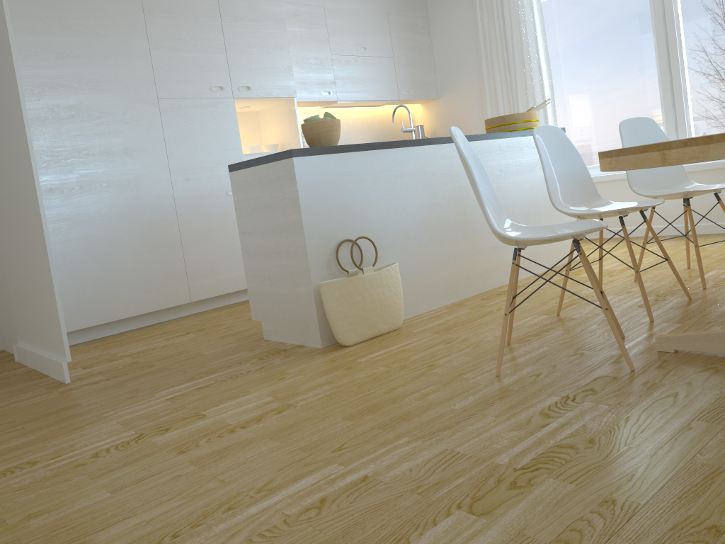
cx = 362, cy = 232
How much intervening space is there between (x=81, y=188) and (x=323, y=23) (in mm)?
2698

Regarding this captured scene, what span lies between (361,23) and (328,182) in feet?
11.1

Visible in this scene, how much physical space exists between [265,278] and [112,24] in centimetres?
221

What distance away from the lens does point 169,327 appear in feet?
13.6

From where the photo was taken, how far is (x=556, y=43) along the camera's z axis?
18.5ft

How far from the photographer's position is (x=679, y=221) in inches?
196

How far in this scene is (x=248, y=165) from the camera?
126 inches

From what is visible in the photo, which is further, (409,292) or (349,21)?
(349,21)

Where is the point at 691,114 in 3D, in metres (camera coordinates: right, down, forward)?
(2.57, -0.92, 4.89)

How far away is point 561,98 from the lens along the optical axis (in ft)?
18.6

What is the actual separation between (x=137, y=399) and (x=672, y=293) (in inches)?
98.8

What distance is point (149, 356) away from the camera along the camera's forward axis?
3344 mm

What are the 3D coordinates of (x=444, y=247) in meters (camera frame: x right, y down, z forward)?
(0.47, 0.09, 3.58)

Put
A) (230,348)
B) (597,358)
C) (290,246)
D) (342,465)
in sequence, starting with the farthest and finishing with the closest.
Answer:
(230,348) > (290,246) > (597,358) > (342,465)

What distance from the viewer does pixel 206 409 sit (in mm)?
2301

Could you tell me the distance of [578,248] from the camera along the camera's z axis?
85.0 inches

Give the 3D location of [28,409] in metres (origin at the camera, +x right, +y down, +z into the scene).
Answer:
(-1.42, 0.75, 2.66)

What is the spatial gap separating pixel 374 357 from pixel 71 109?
2.66m

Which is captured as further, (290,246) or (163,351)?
(163,351)

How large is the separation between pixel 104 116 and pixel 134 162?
1.14ft

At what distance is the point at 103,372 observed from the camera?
3137 millimetres

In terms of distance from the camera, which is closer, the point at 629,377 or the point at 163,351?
the point at 629,377

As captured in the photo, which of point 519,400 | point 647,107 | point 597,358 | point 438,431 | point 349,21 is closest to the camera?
point 438,431
